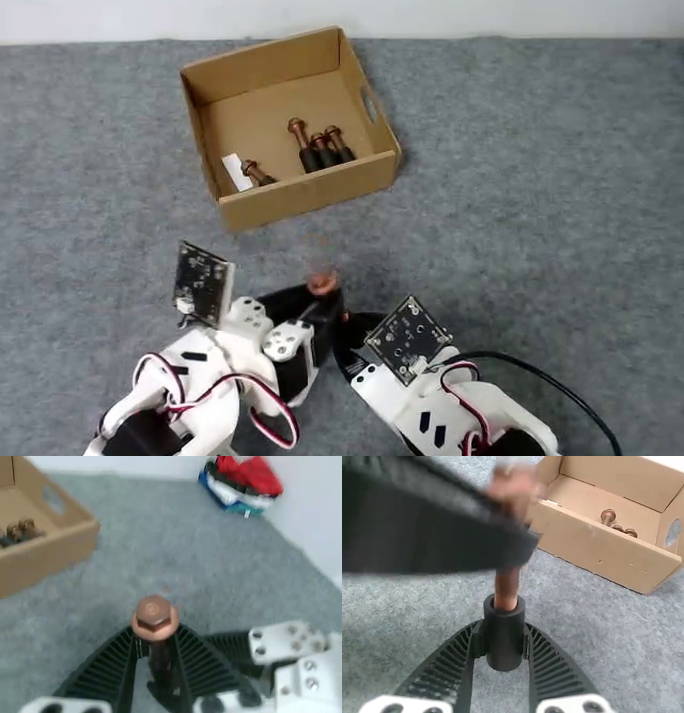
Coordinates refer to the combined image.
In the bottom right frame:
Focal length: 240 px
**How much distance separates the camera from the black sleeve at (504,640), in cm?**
The camera is 11.6 cm from the black sleeve at (504,640).

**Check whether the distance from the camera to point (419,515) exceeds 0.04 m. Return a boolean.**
True

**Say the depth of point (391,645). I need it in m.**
Around 0.225 m.

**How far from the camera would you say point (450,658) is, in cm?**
Maybe 9.7 cm.

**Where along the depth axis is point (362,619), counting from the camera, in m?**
Depth: 0.233 m.

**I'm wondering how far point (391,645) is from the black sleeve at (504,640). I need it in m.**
It's about 0.158 m.

